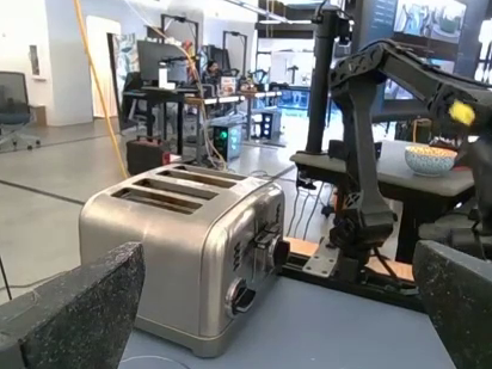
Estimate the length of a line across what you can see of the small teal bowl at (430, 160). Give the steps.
True span ≈ 11.9 cm
Opposite edges: (406, 161), (454, 161)
Span in pixels = 454 − 406 = 48 px
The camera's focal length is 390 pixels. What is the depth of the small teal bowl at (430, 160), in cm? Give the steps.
Depth = focal length × true span ÷ span in pixels = 390 × 11.9 ÷ 48 = 96.7 cm
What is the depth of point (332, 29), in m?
1.100
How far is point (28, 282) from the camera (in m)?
2.513
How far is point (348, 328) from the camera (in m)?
0.648
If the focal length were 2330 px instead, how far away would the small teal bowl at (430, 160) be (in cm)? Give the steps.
Depth = focal length × true span ÷ span in pixels = 2330 × 11.9 ÷ 48 = 577.6 cm
